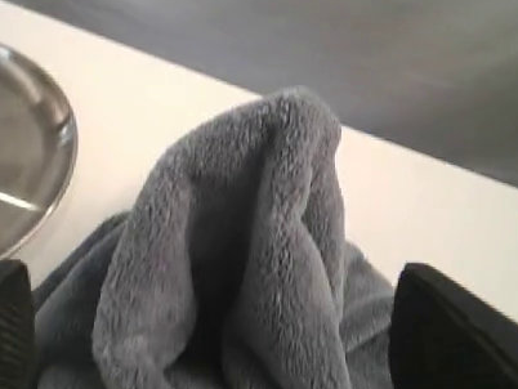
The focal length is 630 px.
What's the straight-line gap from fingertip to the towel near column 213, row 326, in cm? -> 21.2 cm
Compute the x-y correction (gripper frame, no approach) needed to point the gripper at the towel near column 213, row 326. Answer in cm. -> 0.5 cm to the right, 11.9 cm down
